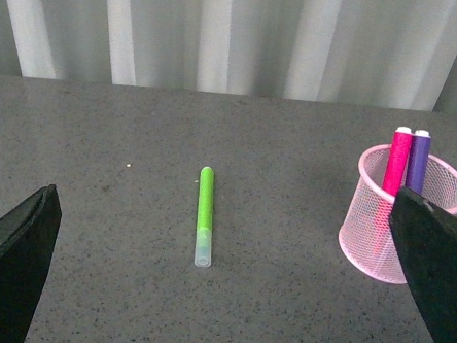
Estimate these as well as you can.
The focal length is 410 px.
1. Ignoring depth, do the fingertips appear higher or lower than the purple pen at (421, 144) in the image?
lower
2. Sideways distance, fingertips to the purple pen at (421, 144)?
196mm right
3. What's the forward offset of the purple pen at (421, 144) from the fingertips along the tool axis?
215mm
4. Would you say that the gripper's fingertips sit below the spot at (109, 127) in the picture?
yes
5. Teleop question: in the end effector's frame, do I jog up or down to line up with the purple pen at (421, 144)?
down
